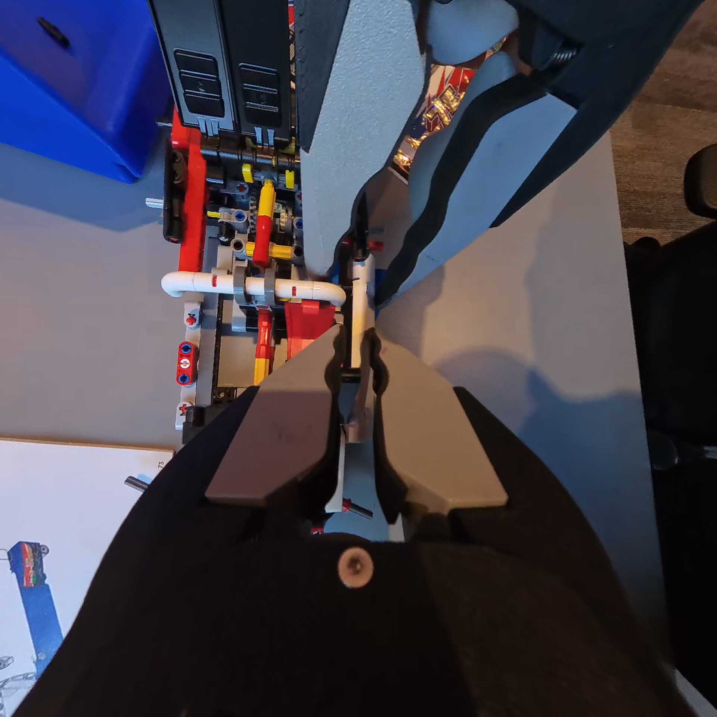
### Using depth, how far is the spot at pixel column 38, row 84 from the spot at pixel column 127, row 263?
The distance is about 8.3 cm.

### Now determine: the spot at pixel column 127, row 263 or the spot at pixel column 38, row 84, which is farther from the camera?
The spot at pixel column 127, row 263 lies farther out.

### How far off is the spot at pixel column 39, row 383 from the spot at pixel column 118, row 49?
It comes to 17.0 cm.

### Estimate how far the spot at pixel column 592, row 99 lies from the spot at pixel column 575, row 539 in the physical scene.
Close to 11.7 cm.

### Estimate the depth separation of the spot at pixel column 576, row 223 relative to the spot at pixel column 575, row 539.
It's 17.9 cm farther away.

### Report the depth value at the spot at pixel column 592, row 99.
About 8.7 cm from the camera.

### Determine whether the spot at pixel column 118, row 49 is positioned at a distance of less than 9 cm from the camera. (Y/N)
N.

### How far does the camera sit from the spot at pixel column 39, row 383?
Somewhere near 16.4 cm.

